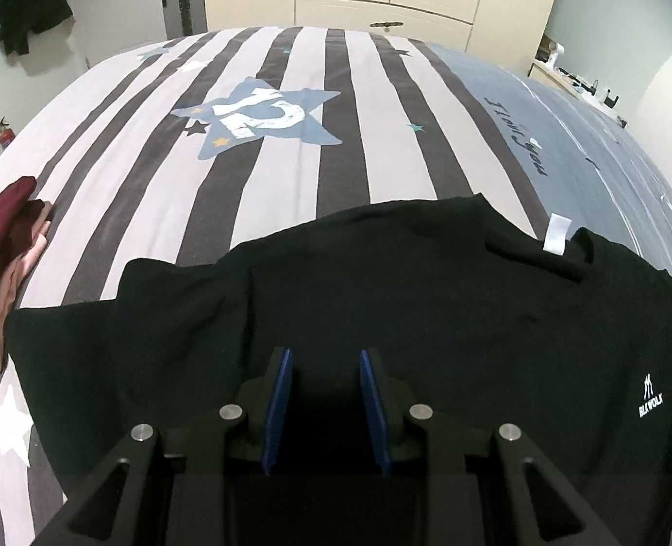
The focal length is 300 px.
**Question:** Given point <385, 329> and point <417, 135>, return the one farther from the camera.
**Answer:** point <417, 135>

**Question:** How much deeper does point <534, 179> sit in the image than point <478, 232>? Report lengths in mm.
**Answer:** 78

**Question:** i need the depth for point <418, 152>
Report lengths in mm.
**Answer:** 275

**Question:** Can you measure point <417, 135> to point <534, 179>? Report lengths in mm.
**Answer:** 152

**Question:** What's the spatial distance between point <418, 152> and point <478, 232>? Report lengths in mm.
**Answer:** 116

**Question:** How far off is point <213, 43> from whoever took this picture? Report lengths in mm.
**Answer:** 455

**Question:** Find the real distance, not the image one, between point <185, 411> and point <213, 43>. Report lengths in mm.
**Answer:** 675

